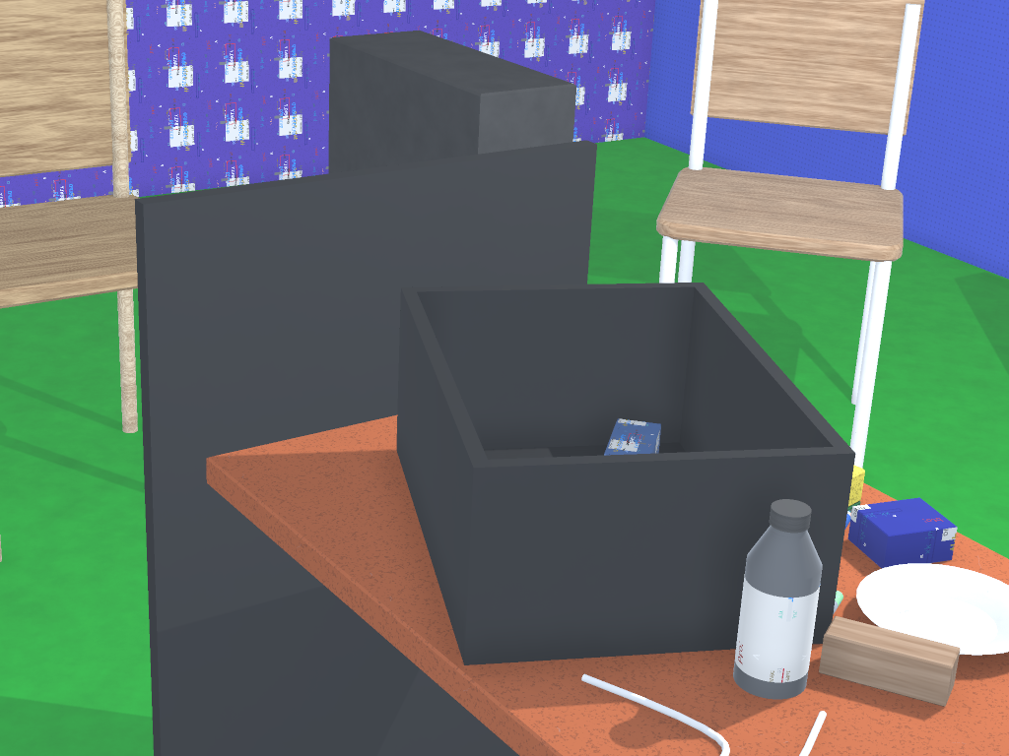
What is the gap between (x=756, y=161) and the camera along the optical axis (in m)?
5.082

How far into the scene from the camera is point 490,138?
2995 millimetres

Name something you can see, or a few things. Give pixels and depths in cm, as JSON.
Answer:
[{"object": "box", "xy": [902, 533], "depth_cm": 149.8}, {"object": "plate", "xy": [939, 605], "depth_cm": 144.3}]

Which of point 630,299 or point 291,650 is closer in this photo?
point 630,299

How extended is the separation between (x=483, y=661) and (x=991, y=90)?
334.3cm

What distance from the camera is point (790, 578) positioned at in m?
1.264

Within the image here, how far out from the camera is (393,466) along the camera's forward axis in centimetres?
165.3

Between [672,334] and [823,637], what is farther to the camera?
[672,334]

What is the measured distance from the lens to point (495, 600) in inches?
51.55

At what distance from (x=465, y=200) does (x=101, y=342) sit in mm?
1958

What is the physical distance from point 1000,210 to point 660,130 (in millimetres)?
1397

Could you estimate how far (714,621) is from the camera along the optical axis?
1.355 metres

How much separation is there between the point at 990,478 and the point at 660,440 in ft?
5.510

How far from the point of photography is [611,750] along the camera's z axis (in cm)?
123.0

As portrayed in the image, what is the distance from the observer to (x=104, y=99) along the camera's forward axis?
297.6 centimetres

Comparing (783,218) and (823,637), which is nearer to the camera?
(823,637)

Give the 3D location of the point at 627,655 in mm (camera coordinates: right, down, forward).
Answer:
(97, 219, 1352)

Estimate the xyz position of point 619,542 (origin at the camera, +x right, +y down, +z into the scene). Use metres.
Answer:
(0.088, 0.127, 1.311)
